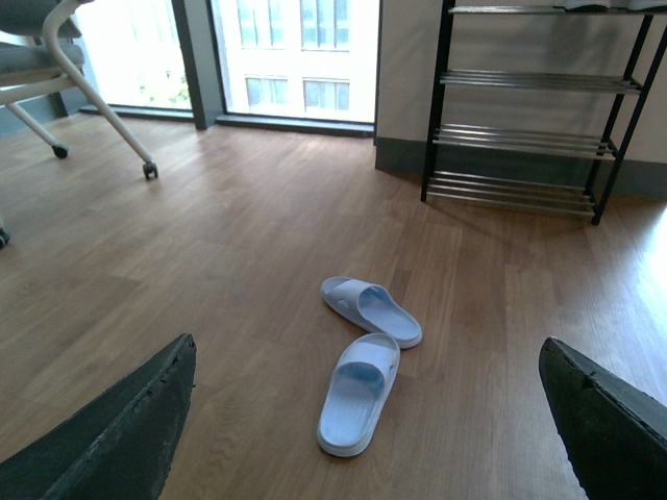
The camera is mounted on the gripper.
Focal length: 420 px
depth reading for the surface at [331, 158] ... 161.5 cm
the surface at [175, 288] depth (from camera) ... 94.0 cm
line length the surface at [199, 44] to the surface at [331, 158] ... 82.3 cm
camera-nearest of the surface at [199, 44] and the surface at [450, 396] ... the surface at [450, 396]
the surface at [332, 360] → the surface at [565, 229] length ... 81.0 cm
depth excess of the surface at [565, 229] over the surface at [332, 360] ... 39.8 cm
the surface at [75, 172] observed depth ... 149.8 cm
